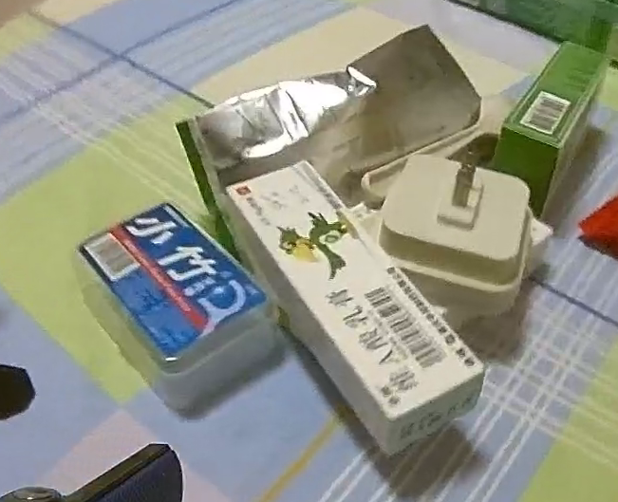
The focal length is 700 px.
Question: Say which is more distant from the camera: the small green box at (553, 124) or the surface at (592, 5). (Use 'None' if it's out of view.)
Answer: the surface at (592, 5)

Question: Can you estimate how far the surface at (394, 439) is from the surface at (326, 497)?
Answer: Close to 4.1 centimeters.

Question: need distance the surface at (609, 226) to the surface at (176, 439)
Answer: Close to 23.1 centimeters.

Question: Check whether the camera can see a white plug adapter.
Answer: Yes

